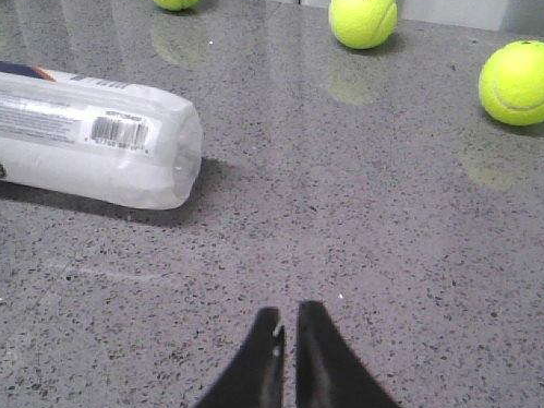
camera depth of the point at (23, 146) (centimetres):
33
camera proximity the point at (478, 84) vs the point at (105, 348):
point at (105, 348)
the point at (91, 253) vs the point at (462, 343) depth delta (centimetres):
5
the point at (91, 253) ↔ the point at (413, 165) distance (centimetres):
23
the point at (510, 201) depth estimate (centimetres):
36
